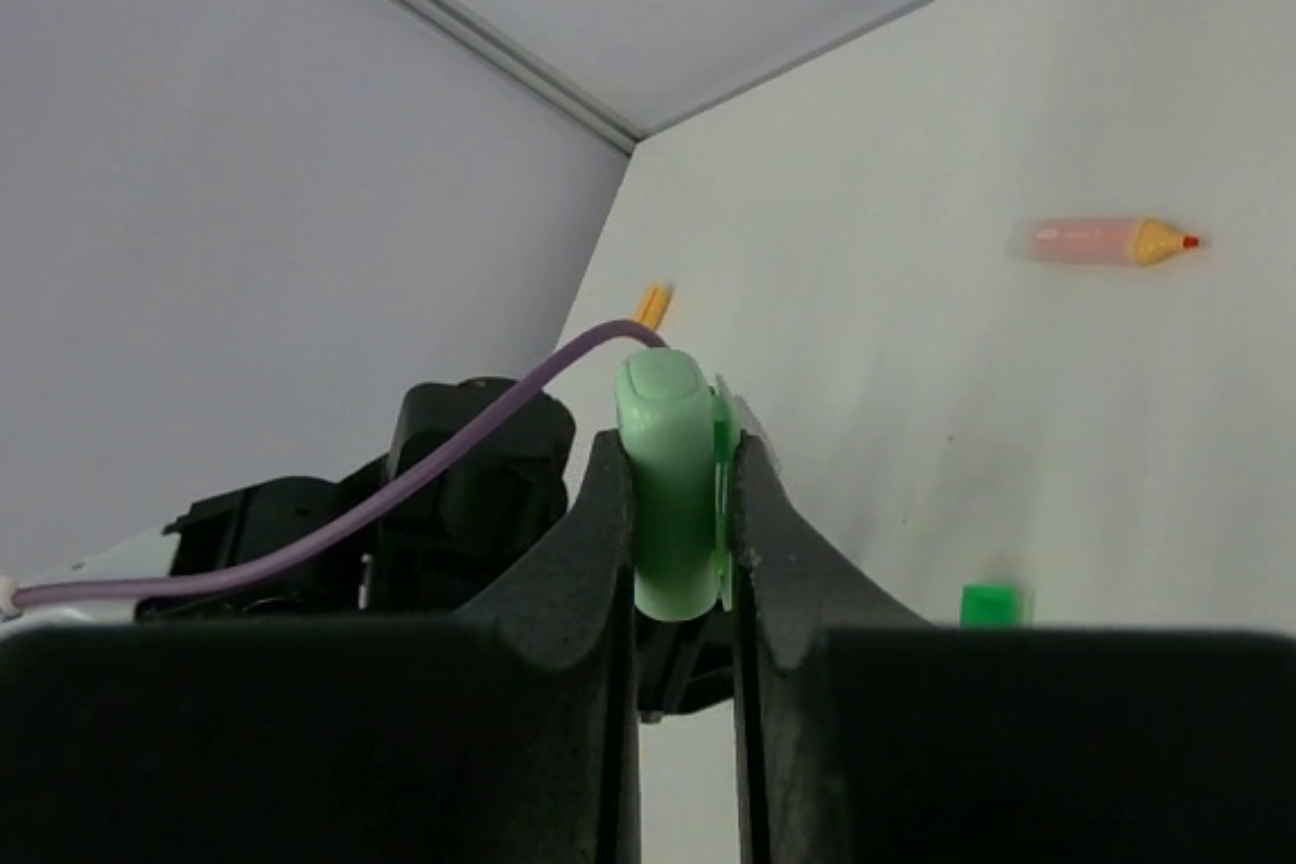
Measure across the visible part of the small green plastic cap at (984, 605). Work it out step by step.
Real size ≈ 2.9 cm
Edges: (960, 605), (1026, 605)
Apparent size = 1026 - 960 = 66 px
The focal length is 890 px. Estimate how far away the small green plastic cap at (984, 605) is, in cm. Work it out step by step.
Distance = focal length · real size / apparent size = 890 · 2.9 / 66 = 39.1 cm
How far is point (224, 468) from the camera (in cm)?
79.4
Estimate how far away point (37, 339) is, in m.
0.72
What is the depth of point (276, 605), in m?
0.33
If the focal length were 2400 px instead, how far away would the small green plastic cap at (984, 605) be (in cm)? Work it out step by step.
Distance = focal length · real size / apparent size = 2400 · 2.9 / 66 = 105.5 cm
